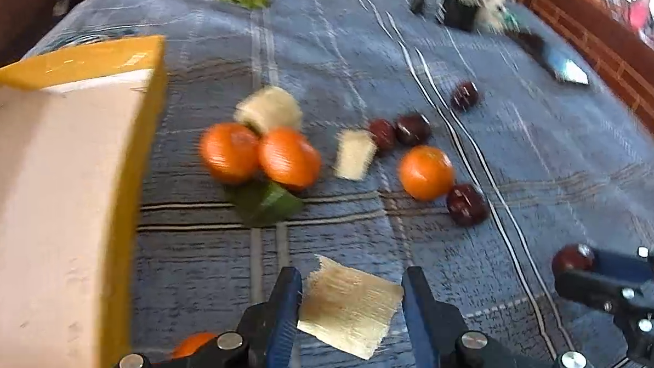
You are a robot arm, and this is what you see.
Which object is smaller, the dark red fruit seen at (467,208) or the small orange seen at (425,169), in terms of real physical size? The dark red fruit
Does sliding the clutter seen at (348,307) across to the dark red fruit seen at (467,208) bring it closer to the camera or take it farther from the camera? Farther
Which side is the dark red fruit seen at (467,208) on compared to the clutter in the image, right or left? Right
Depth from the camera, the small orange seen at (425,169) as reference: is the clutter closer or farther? Closer
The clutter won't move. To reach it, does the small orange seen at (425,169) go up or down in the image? Down
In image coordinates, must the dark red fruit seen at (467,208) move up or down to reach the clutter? Down
